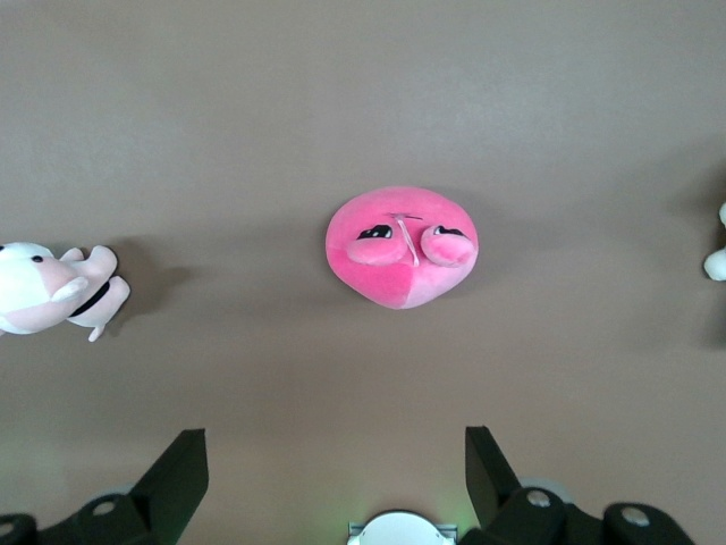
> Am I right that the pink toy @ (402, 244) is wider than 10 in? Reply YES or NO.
NO
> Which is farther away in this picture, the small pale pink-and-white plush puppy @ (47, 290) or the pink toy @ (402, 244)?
the small pale pink-and-white plush puppy
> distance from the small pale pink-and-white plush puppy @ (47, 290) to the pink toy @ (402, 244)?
17.7 in
